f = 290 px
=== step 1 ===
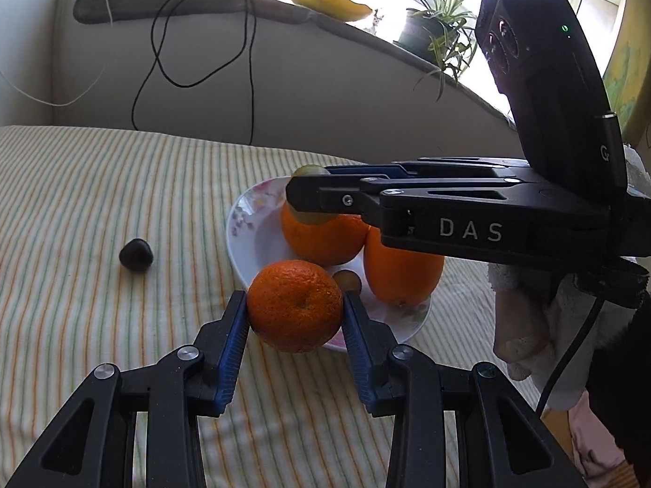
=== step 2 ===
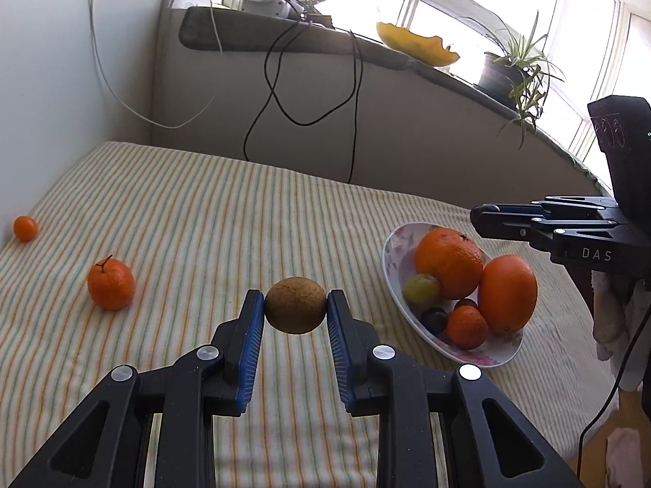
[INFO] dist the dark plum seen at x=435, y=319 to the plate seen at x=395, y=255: 0.07 m
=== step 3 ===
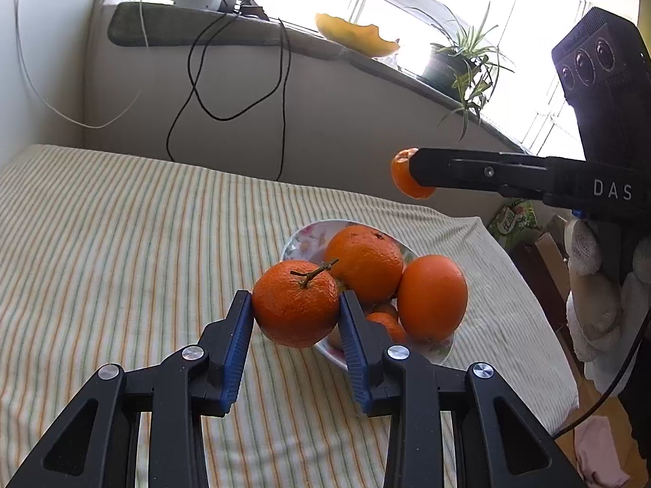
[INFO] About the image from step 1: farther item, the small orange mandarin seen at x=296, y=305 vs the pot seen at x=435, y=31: the pot
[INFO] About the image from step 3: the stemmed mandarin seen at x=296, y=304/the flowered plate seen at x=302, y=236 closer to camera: the stemmed mandarin
